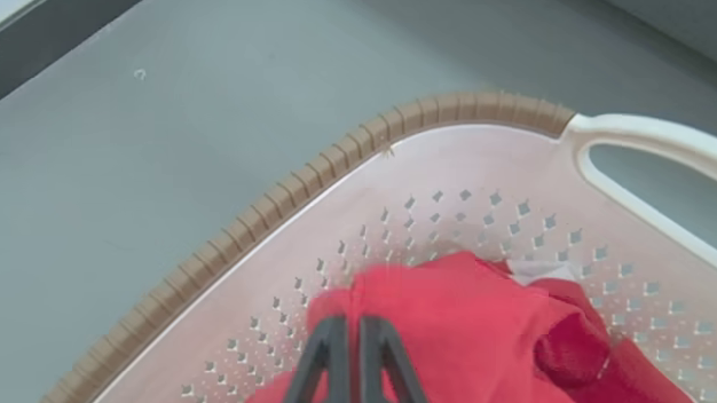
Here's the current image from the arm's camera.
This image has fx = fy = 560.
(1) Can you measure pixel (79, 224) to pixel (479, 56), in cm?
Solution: 31.5
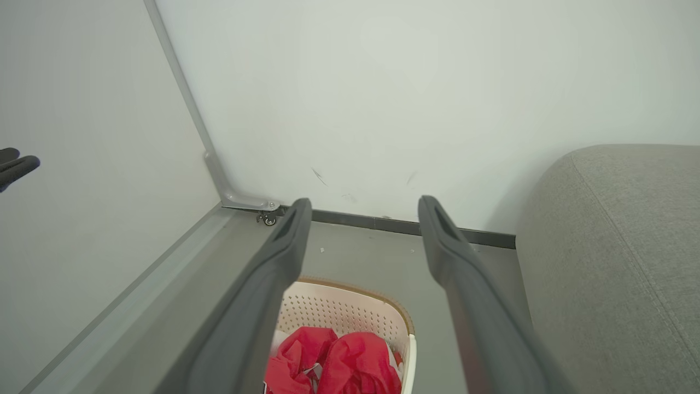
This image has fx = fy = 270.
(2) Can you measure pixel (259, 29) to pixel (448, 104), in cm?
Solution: 42.4
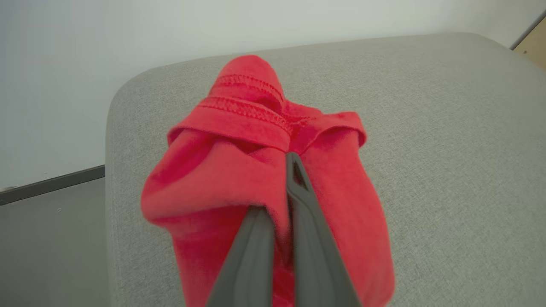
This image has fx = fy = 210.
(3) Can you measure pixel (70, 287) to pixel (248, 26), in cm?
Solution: 59.9
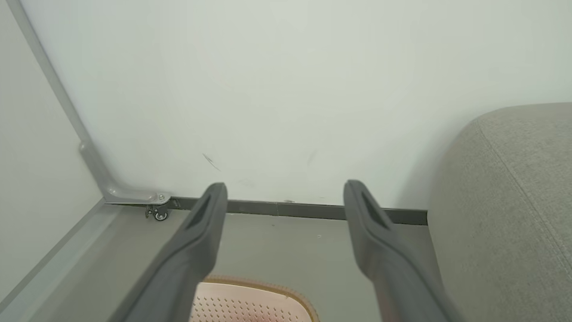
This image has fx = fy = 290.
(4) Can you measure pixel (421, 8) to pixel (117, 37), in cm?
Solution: 55.9
